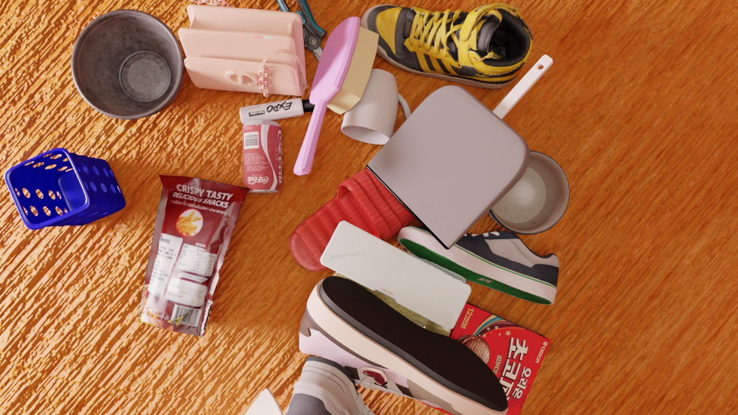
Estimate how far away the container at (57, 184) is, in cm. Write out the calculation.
Edge pixels: (16, 208), (111, 169)
Actual span across the line of sight ≈ 13.6 cm
Apparent span = sqrt((111 - 16)^2 + (208 - 169)^2) = 103 px
Focal length ≈ 530 px
Distance from the camera = focal length * actual span / apparent span = 530 * 13.6 / 103 = 70.0 cm
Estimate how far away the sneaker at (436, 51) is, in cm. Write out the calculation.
Edge pixels: (362, 26), (528, 26)
Actual span across the line of sight ≈ 22.4 cm
Apparent span = 528 - 362 = 166 px
Distance from the camera = focal length * actual span / apparent span = 530 * 22.4 / 166 = 71.5 cm
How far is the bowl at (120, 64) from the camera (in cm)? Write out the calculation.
Edge pixels: (71, 64), (184, 64)
Actual span across the line of sight ≈ 15.5 cm
Apparent span = 184 - 71 = 113 px
Distance from the camera = focal length * actual span / apparent span = 530 * 15.5 / 113 = 72.7 cm
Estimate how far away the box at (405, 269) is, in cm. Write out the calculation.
Edge pixels: (329, 240), (463, 309)
Actual span across the line of sight ≈ 20.0 cm
Apparent span = sqrt((463 - 329)^2 + (309 - 240)^2) = 151 px
Distance from the camera = focal length * actual span / apparent span = 530 * 20.0 / 151 = 70.2 cm
